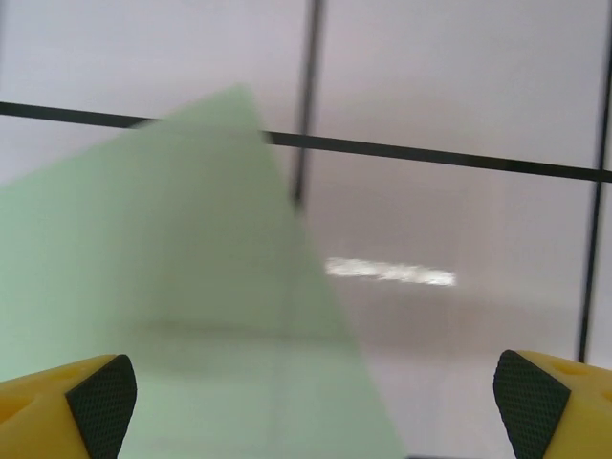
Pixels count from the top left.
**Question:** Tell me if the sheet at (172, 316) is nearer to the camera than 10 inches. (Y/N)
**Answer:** Y

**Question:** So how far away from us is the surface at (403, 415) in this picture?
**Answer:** 4.8 inches

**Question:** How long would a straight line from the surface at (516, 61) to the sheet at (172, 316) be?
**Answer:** 5.5 inches

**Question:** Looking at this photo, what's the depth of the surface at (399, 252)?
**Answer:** 4.8 inches

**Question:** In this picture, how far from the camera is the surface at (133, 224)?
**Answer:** 4.6 inches

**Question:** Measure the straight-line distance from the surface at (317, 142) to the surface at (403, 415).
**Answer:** 3.7 inches

